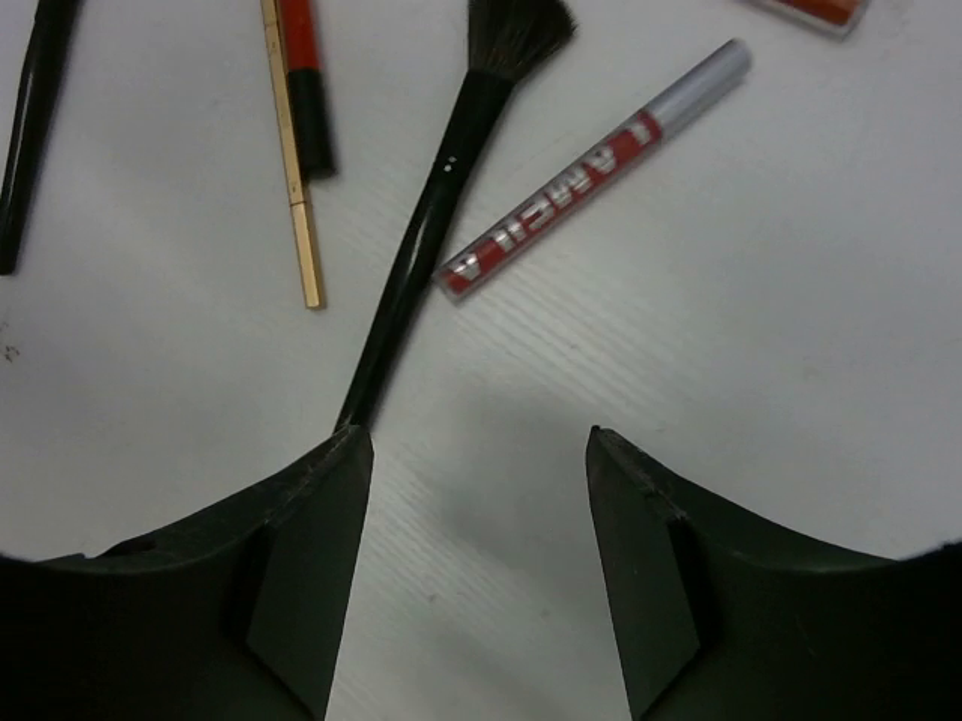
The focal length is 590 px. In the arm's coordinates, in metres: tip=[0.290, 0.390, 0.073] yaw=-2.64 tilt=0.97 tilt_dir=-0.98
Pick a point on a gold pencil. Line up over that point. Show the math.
Gold pencil: at (298, 194)
Where the gripper would land: (499, 435)
Offset right in the picture ≈ -0.073 m
Offset up in the picture ≈ 0.089 m
Picture right, in the arm's axes = (cos(yaw), sin(yaw)) = (cos(-2.64), sin(-2.64)) = (-0.877, -0.481)
Picture up, in the arm's axes = (-sin(yaw), cos(yaw)) = (0.481, -0.877)
Move = offset right × picture right + offset up × picture up = -0.073 × (-0.877, -0.481) + 0.089 × (0.481, -0.877) = (0.107, -0.043) m
Goal = tip + move = (0.290, 0.390) + (0.107, -0.043) = (0.397, 0.347) m
Length of the move = √(0.107² + (-0.043)²) = 0.115 m
Lined up to begin with (within 0.02 m)? 0.115 ≥ 0.02, so no
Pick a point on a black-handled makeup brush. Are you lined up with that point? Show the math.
Black-handled makeup brush: at (513, 33)
Where the gripper would land: (499, 435)
Offset right in the picture ≈ 0.007 m
Offset up in the picture ≈ 0.143 m
Picture right, in the arm's axes = (cos(yaw), sin(yaw)) = (cos(-2.64), sin(-2.64)) = (-0.877, -0.481)
Picture up, in the arm's axes = (-sin(yaw), cos(yaw)) = (0.481, -0.877)
Move = offset right × picture right + offset up × picture up = 0.007 × (-0.877, -0.481) + 0.143 × (0.481, -0.877) = (0.063, -0.129) m
Goal = tip + move = (0.290, 0.390) + (0.063, -0.129) = (0.353, 0.261) m
Length of the move = √(0.063² + (-0.129)²) = 0.144 m
Lined up (within 0.02 m)? 0.144 ≥ 0.02, so no
